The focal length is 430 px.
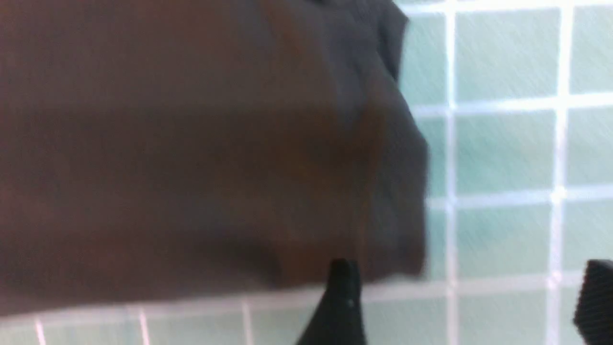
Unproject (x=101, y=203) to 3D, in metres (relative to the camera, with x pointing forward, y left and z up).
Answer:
(0.192, 0.094, -0.010)

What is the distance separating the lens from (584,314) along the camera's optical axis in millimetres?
109

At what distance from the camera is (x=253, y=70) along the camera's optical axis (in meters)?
0.181

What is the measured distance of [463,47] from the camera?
0.605 feet

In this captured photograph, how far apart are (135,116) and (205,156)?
0.108ft

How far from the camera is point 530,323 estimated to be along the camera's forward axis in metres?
0.223

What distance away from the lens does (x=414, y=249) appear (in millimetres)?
207

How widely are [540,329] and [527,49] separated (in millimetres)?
141

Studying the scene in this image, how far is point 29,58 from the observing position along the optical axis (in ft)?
0.577

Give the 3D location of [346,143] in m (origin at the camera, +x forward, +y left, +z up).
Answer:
(0.190, -0.013, 0.016)

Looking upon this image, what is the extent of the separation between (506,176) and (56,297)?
0.215m

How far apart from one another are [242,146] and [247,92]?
0.023 metres

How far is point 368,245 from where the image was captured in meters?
0.203

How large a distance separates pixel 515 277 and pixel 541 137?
0.070 metres

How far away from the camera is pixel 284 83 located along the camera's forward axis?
0.183 m

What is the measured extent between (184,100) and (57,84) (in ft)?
0.168

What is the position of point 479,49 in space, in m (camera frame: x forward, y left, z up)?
(0.185, -0.070, 0.055)

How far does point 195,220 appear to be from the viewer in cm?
19.6
